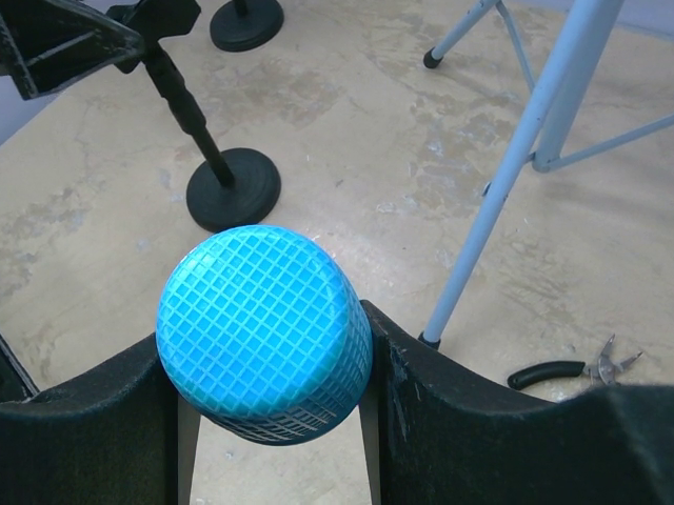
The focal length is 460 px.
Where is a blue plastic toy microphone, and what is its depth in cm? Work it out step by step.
Location: (262, 326)
Opposite edges: (183, 395), (346, 279)
Size in pixels = √((346 − 183)² + (395 − 279)²) = 200 px
Physical size ≈ 3.7 cm
Distance from the camera = focal length × physical size ÷ size in pixels = 460 × 3.7 ÷ 200 = 8.5 cm
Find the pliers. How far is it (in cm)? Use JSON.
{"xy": [600, 370], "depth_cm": 34.5}
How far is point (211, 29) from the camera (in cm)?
65.4
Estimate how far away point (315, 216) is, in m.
0.481
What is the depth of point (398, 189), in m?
0.471
